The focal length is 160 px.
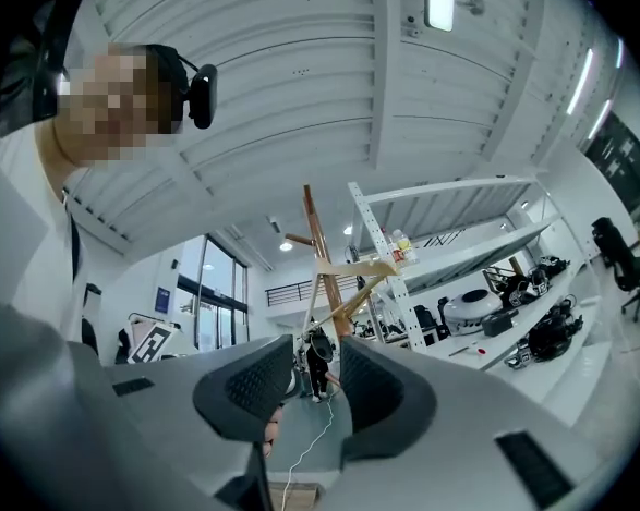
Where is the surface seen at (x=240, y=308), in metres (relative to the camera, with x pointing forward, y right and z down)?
(4.684, -2.463, 1.666)

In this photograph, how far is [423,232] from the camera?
1242 mm

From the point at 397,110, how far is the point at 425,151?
731mm

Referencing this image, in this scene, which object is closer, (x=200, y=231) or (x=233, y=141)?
(x=233, y=141)

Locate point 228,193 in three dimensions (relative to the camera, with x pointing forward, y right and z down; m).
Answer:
(1.693, -1.062, -0.722)

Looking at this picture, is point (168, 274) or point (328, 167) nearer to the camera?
point (328, 167)

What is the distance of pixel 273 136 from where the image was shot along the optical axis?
4.253 feet

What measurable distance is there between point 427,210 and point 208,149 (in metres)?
1.940

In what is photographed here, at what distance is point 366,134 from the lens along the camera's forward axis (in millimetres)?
1436

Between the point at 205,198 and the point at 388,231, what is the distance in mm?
1899

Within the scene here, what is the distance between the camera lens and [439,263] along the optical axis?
59.0 centimetres

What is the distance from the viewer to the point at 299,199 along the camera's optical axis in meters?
1.877

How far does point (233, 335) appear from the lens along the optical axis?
12.950 feet

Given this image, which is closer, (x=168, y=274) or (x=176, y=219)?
(x=176, y=219)

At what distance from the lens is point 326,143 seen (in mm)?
1465

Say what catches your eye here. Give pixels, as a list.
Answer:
- hanger (367,267)

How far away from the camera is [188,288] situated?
121.16 inches

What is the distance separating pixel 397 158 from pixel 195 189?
2333mm
